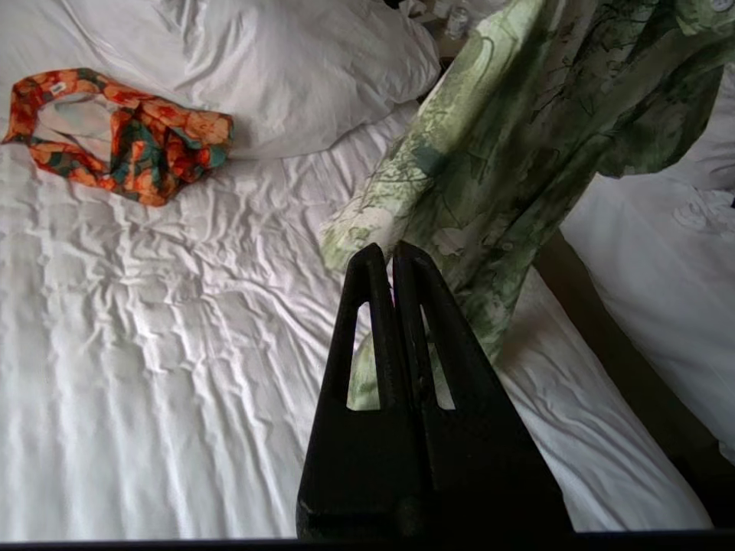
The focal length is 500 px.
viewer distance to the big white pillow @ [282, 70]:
40.9 inches.
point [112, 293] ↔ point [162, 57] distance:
19.7 inches.
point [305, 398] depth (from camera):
30.8 inches.
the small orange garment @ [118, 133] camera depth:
35.4 inches.
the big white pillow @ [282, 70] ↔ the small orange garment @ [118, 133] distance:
14.2 inches.
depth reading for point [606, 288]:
59.8 inches.
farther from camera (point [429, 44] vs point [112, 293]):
Point [429, 44].
